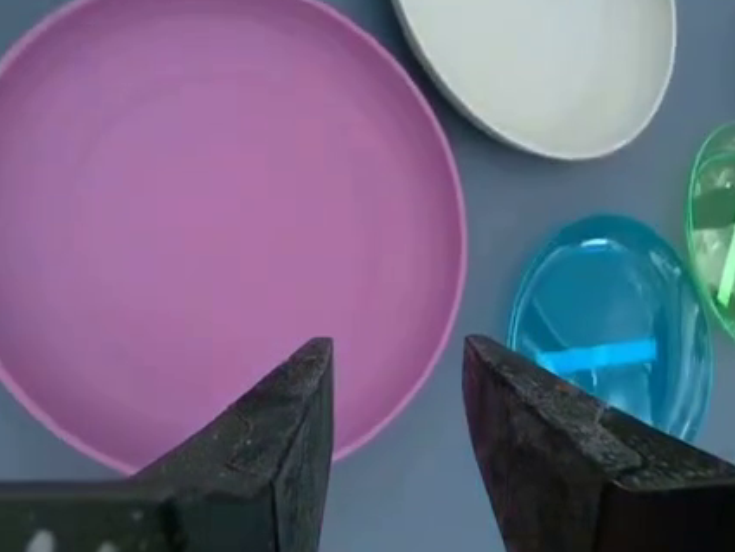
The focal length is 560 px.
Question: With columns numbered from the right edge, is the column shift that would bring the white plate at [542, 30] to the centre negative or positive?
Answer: Positive

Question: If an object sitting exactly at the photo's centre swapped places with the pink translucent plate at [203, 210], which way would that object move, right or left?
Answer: Left

